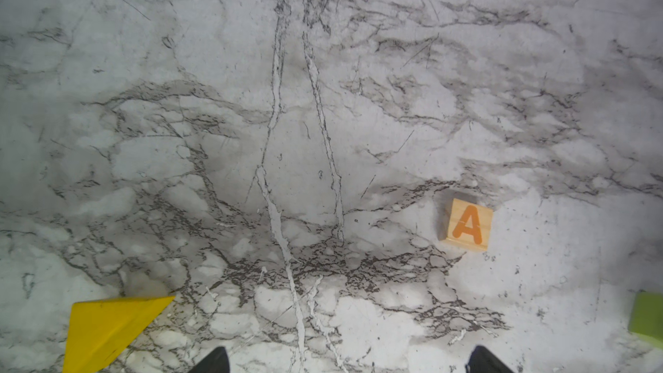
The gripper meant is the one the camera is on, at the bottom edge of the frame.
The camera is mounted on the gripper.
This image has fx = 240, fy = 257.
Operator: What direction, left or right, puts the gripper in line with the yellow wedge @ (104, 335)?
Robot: left
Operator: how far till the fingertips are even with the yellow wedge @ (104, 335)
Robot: approx. 1.5 in
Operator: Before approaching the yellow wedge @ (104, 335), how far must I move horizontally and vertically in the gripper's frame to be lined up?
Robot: 5.4 in left, 1.1 in down
